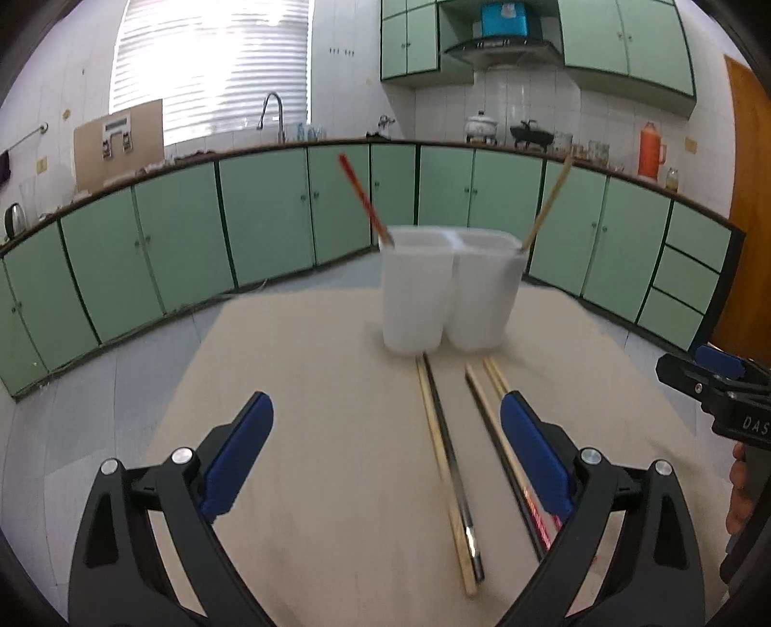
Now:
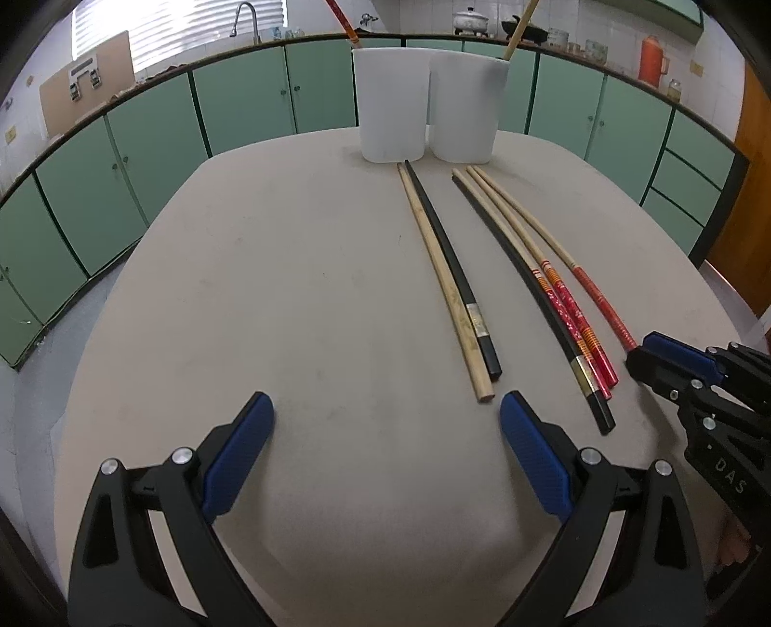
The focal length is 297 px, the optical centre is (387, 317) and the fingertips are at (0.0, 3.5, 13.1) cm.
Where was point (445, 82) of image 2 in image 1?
[465, 278]
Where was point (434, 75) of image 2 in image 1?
[456, 268]
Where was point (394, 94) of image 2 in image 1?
[420, 296]
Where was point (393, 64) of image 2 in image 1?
[420, 267]
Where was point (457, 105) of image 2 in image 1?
[475, 301]
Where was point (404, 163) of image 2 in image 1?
[423, 358]
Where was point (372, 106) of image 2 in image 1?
[399, 305]
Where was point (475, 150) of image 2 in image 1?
[488, 338]
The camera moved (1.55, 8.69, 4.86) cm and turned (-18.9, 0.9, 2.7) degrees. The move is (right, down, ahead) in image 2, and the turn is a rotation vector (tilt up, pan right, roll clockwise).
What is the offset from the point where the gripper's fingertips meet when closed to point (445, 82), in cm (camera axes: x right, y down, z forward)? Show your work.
Same point in image 1: (465, 278)
Lens distortion: too large to triangulate
Depth by eye: about 20.4 cm
Right of the camera: about 5.2 cm
Down from the camera: about -21.4 cm
Offset = (right, down, depth) - fingertips = (5.2, -21.4, 20.4) - (0.0, 3.5, 13.1) = (5.2, -24.9, 7.3) cm
Between the fingers? no
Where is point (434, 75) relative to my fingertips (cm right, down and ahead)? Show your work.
Same point in image 1: (456, 268)
Lens distortion: too large to triangulate
Depth by eye: about 19.9 cm
Right of the camera: about 4.2 cm
Down from the camera: about -21.7 cm
Offset = (right, down, depth) - fingertips = (4.2, -21.7, 19.9) - (0.0, 3.5, 13.1) = (4.2, -25.2, 6.8) cm
Between the fingers? no
